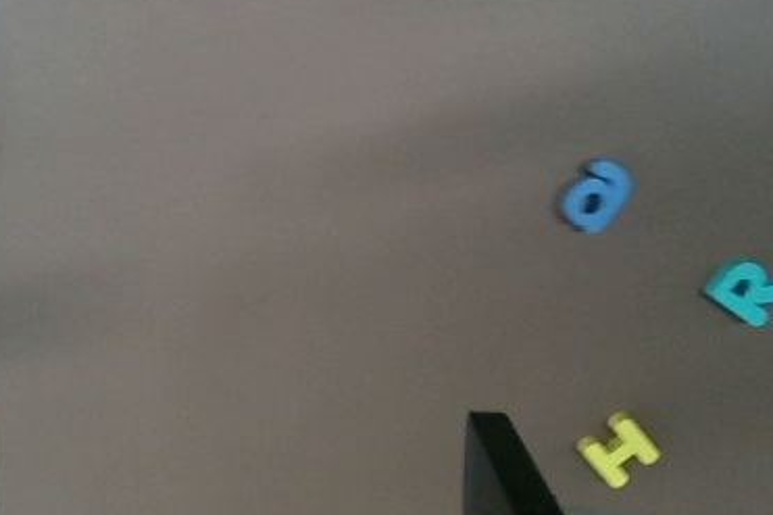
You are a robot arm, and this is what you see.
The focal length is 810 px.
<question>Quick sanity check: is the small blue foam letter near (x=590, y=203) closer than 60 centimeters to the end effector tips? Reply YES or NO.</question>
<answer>YES.</answer>
